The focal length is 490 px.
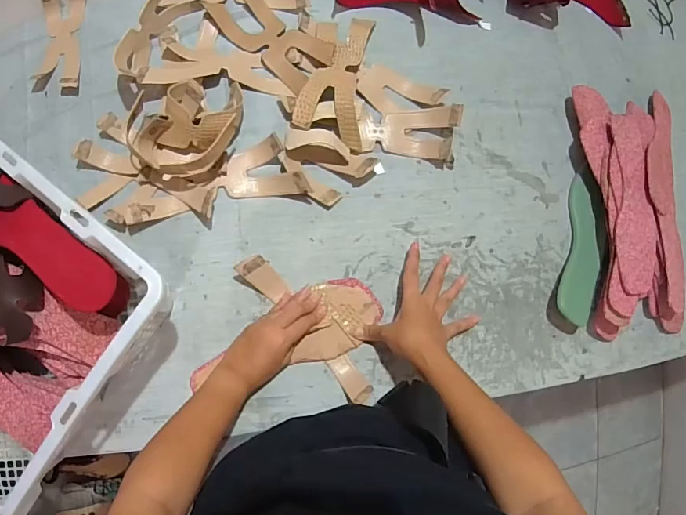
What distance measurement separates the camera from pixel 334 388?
0.553 m

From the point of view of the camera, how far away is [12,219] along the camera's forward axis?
16.08 inches

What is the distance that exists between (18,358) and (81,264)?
0.696ft

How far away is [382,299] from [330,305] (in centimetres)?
6.5

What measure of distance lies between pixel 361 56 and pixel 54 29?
0.468m

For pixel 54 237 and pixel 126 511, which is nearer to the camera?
pixel 126 511

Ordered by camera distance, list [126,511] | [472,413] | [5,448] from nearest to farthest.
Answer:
[126,511] → [472,413] → [5,448]

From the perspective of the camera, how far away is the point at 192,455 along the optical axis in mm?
376

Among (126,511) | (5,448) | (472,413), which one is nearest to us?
(126,511)

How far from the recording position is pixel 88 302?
1.339ft

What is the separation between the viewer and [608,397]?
1340 mm

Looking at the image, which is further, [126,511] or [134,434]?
[134,434]

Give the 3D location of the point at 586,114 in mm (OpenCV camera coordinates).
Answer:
(349, -212, 608)

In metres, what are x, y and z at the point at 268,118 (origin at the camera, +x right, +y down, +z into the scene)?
(-0.091, -0.180, 0.600)

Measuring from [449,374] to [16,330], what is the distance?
431mm

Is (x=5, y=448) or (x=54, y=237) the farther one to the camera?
(x=5, y=448)

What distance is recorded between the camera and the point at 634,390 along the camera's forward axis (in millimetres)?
1354

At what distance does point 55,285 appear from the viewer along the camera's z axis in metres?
0.401

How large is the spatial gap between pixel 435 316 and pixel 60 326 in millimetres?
412

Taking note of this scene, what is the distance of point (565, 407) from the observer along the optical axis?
4.405ft

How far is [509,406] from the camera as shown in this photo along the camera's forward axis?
135.2cm

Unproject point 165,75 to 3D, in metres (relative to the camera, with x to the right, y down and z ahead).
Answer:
(-0.219, -0.243, 0.567)

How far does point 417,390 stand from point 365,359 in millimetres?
172
